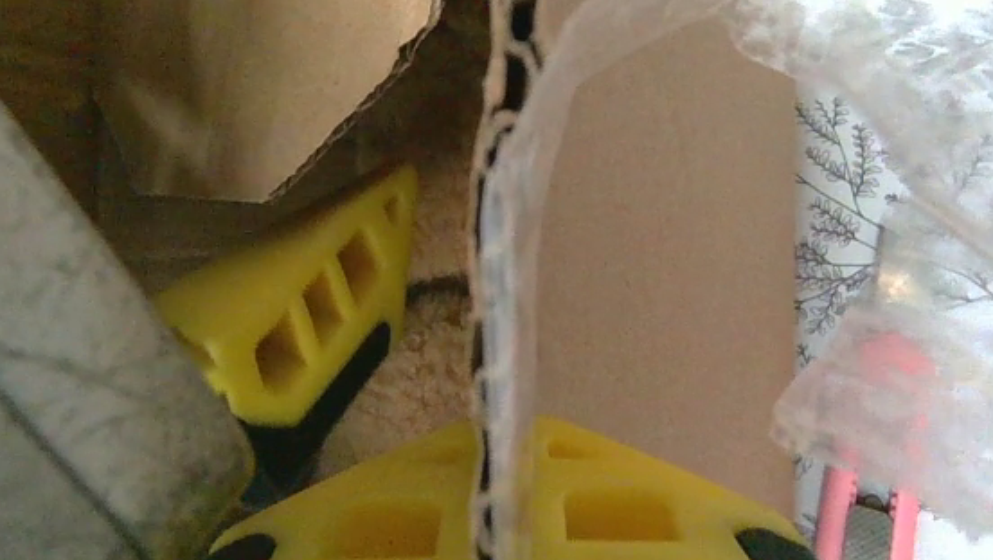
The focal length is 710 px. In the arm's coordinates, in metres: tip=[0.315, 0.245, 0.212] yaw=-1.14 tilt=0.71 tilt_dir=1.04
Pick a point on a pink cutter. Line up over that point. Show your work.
Pink cutter: pixel (891, 353)
Spot straight below the gripper: (592, 403)
Error right in the picture ≈ 0.055 m
Error up in the picture ≈ -0.007 m (measured in the arm's xy plane; from this camera angle, the point appears above the landing spot)
Picture right, in the arm's axes = (cos(yaw), sin(yaw)) = (cos(-1.14), sin(-1.14)) = (0.418, -0.909)
Picture up, in the arm's axes = (-sin(yaw), cos(yaw)) = (0.909, 0.418)
Move = error right × picture right + error up × picture up = 0.055 × (0.418, -0.909) + (-0.007) × (0.909, 0.418) = (0.017, -0.053) m
Goal = tip + move = (0.315, 0.245) + (0.017, -0.053) = (0.332, 0.192) m
Distance to move = √(0.017² + (-0.053)²) = 0.056 m
Lined up before moving (within 0.02 m)? 0.056 ≥ 0.02, so no
